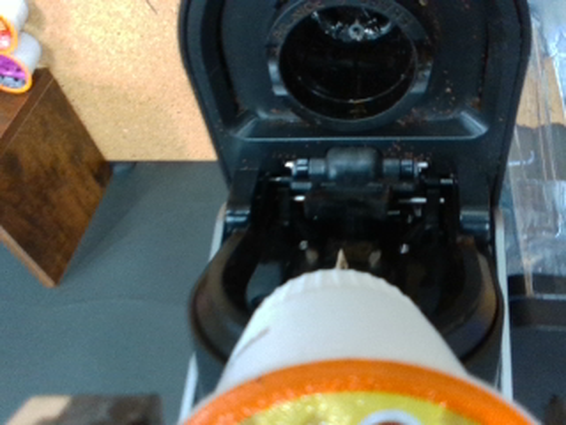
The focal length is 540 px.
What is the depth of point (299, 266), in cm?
21.6
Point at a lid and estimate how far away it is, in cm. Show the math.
Pixel: (298, 78)
Edges: (200, 102), (517, 102)
Size in pixels = 517 - 200 = 317 px
Actual size: about 11.7 cm
Depth = focal length * actual size / size in pixels = 540 * 11.7 / 317 = 19.9 cm
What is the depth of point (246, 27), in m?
0.195
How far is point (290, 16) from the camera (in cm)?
17.9
